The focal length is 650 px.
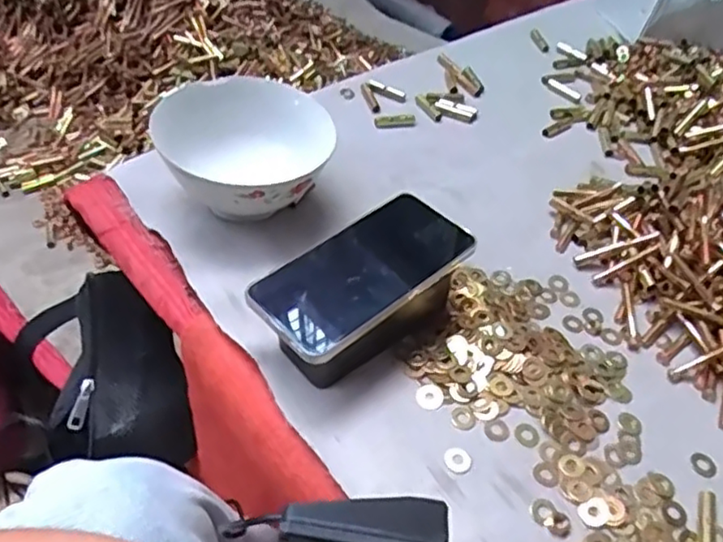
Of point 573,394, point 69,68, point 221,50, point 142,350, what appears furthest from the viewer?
point 69,68

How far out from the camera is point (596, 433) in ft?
1.45

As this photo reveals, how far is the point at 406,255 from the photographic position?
1.494ft

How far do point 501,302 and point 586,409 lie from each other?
0.349 feet

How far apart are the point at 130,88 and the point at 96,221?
19.69 inches

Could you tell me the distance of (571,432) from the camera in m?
0.44

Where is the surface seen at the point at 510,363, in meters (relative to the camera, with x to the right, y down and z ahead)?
(0.108, 0.067, 0.472)

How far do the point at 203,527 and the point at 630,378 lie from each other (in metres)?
0.32

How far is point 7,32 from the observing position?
1.05m

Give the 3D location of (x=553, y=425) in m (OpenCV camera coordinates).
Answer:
(0.131, 0.106, 0.445)

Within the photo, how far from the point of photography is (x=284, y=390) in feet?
1.44

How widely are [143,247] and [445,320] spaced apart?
0.25 m

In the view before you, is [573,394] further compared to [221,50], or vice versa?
[221,50]

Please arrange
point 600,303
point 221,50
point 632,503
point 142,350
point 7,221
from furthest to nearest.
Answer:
point 221,50 > point 7,221 > point 142,350 > point 600,303 > point 632,503

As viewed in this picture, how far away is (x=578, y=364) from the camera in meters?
0.48

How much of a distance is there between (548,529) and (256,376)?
21.1 centimetres

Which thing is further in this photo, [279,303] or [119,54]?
[119,54]

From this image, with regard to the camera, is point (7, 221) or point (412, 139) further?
point (7, 221)

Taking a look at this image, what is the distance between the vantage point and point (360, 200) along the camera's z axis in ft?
1.95

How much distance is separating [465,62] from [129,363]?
51.3 centimetres

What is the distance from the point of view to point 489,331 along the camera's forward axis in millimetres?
486

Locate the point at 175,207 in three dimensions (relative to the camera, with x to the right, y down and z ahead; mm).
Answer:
(-158, -54, 552)

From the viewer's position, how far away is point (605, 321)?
0.52m
